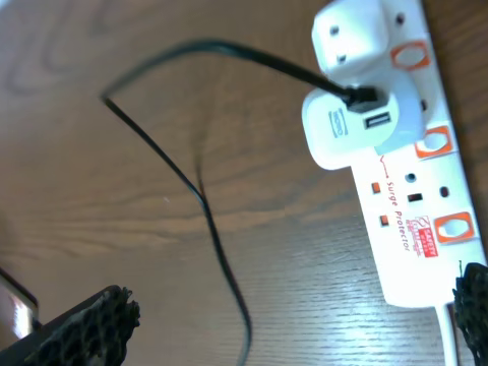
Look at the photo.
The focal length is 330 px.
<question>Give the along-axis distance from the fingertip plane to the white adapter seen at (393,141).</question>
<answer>10.1cm.</answer>
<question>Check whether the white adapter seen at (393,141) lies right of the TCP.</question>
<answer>Yes.</answer>
